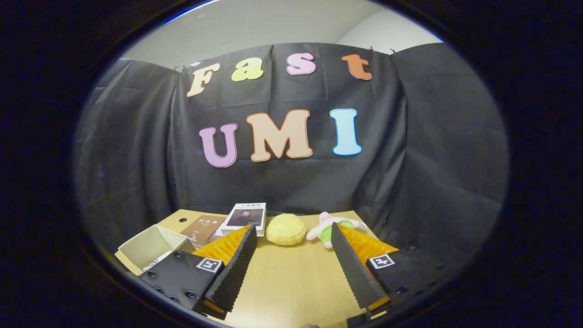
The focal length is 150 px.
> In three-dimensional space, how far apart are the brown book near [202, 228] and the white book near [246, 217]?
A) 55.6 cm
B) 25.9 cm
B) 25.9 cm
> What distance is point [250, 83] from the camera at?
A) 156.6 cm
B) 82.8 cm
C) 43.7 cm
B) 82.8 cm
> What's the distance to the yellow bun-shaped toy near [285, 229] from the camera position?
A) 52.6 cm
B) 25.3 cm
A) 52.6 cm
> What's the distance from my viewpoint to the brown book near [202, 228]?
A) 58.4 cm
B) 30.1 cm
A) 58.4 cm
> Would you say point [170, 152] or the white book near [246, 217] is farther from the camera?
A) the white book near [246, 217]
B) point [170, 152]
B) point [170, 152]
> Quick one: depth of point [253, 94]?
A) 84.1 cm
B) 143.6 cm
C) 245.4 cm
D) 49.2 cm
A) 84.1 cm
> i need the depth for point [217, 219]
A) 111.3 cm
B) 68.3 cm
B) 68.3 cm
